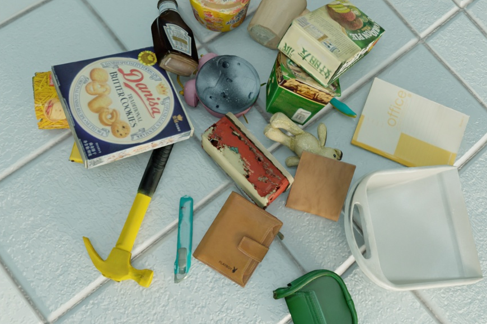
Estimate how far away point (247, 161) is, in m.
0.86
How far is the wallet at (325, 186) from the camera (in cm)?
91.6
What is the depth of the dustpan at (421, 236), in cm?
88.4
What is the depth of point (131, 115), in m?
0.85
